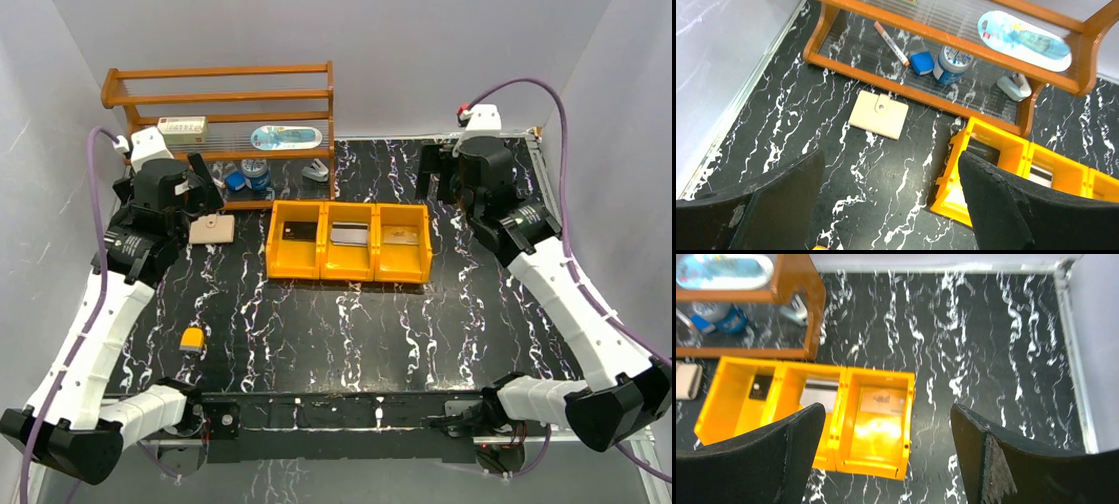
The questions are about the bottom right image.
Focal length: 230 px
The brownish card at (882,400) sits 30.4 centimetres from the gripper's fingertips.
